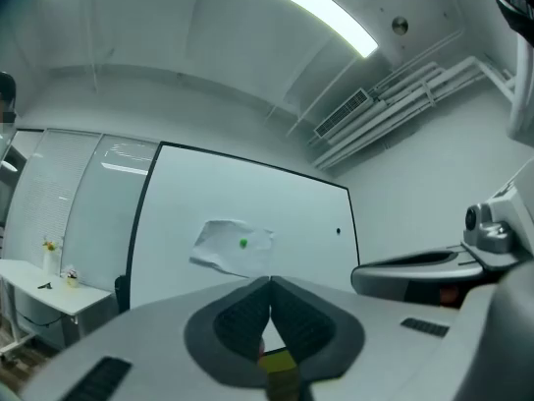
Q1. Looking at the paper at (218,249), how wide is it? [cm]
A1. 20.5 cm, roughly.

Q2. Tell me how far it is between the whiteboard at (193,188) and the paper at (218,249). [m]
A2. Straight line: 0.258 m.

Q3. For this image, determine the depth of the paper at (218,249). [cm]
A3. Around 52.1 cm.

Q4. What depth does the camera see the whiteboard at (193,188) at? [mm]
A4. About 551 mm from the camera.

